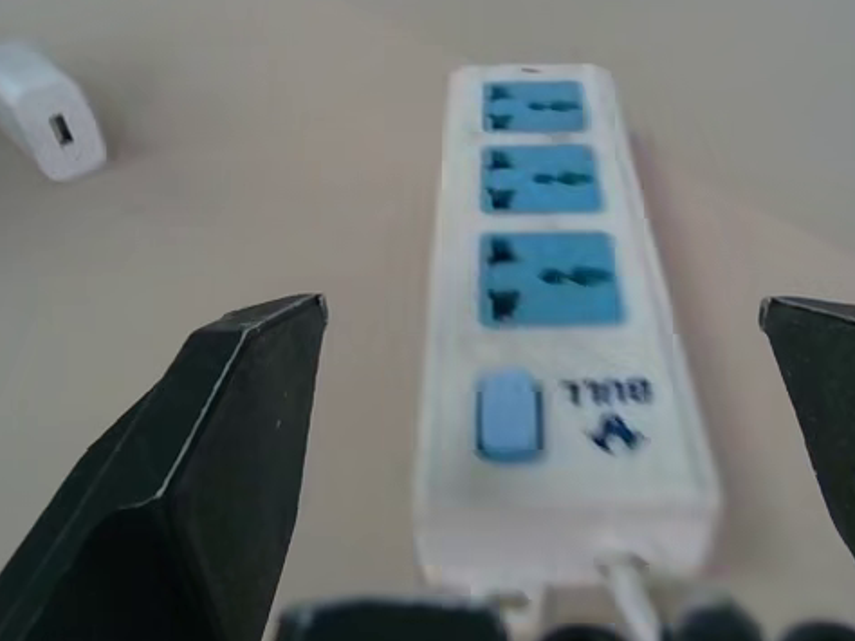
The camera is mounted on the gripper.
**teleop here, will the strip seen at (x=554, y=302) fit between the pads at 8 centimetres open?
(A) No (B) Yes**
(B)

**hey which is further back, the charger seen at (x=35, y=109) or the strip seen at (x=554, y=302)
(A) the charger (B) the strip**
(A)

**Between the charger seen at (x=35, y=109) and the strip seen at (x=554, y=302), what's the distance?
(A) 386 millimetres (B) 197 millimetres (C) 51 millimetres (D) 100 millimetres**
(B)

